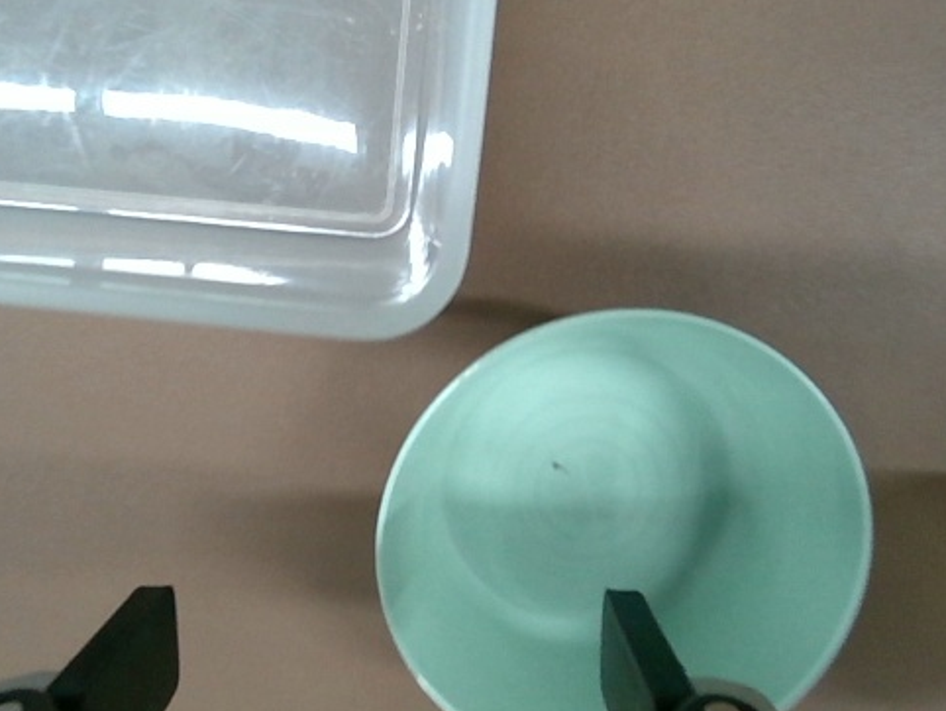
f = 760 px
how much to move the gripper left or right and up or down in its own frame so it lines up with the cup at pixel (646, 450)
Move 7.2 cm right and 2.8 cm up.
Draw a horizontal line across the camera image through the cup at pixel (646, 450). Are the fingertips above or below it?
In the camera image, the fingertips are below the cup at pixel (646, 450).
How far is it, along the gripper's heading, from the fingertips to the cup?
Something like 6.0 cm.
